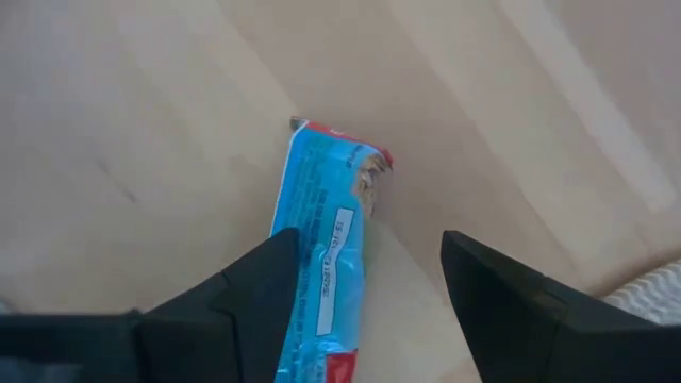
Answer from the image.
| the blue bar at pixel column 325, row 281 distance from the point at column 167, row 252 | 7 cm. |
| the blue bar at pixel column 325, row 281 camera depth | 10 cm. |
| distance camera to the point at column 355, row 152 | 11 cm. |
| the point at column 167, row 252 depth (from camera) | 13 cm. |
